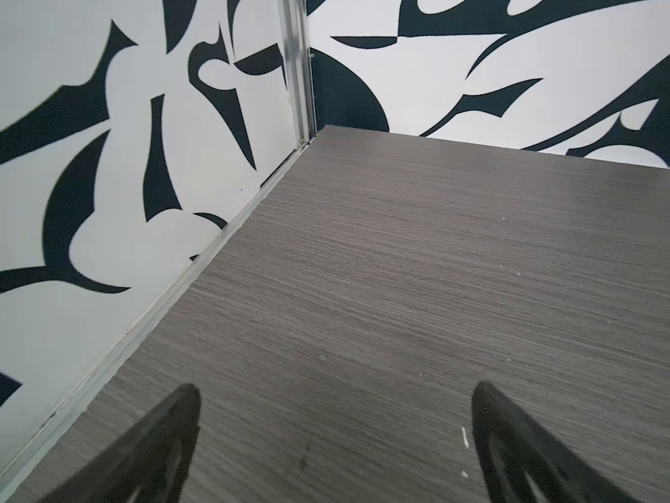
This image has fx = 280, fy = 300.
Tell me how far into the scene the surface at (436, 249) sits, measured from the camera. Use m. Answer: 0.289 meters.
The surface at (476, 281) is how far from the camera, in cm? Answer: 25.9 centimeters.
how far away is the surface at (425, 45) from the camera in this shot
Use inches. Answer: 16.1 inches.
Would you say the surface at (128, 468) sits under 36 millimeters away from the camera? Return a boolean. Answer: False
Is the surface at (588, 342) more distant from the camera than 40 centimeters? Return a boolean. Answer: False
